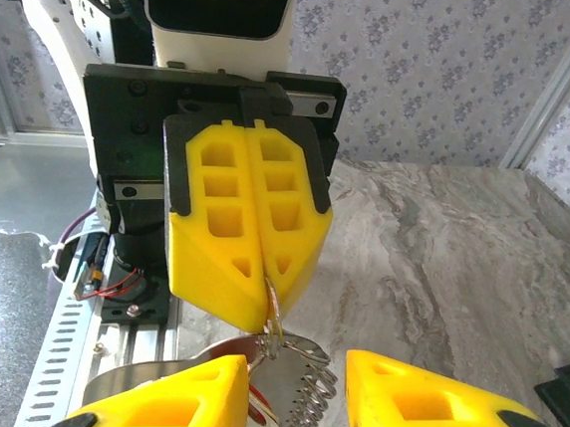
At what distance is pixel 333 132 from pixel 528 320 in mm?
477

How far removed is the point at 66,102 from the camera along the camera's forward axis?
0.667 metres

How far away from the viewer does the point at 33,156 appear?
624 mm

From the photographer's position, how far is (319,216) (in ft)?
0.403

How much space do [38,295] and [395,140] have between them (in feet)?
2.236

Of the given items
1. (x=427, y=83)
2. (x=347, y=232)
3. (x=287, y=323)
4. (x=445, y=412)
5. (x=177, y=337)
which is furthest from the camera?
(x=427, y=83)

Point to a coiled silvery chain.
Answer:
(317, 404)

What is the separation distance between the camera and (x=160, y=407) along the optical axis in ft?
0.236

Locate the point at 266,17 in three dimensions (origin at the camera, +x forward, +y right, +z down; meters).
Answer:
(0.135, -0.006, -0.067)

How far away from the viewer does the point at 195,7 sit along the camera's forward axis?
13.0 cm

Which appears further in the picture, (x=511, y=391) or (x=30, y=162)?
(x=30, y=162)

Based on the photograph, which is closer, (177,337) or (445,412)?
(445,412)

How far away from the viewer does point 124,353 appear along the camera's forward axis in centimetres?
39.5

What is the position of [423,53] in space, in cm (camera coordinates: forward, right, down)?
(70.5, 25.0, -29.1)

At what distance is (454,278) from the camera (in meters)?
0.547

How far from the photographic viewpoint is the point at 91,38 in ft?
0.874

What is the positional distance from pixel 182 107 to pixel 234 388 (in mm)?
96
